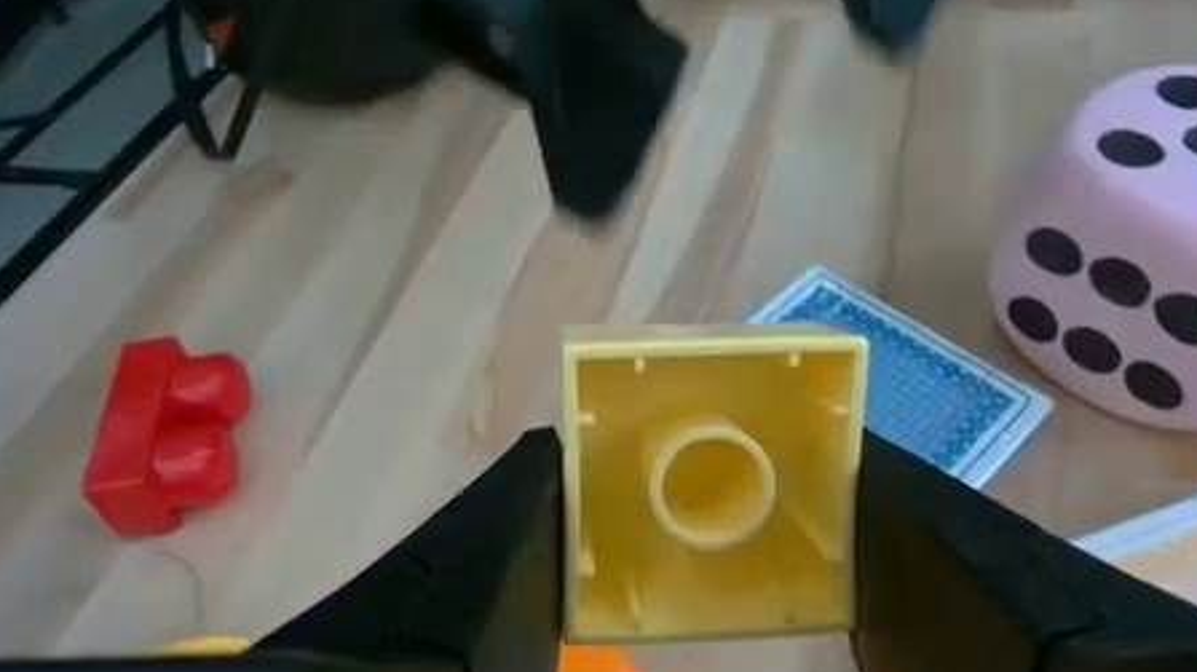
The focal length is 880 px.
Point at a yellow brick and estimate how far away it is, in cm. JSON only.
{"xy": [710, 483], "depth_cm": 9.5}
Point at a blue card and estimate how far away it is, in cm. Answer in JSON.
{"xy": [903, 376], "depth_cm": 26.9}
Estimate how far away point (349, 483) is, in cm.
29.5
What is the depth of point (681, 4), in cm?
47.8
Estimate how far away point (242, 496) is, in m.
0.298
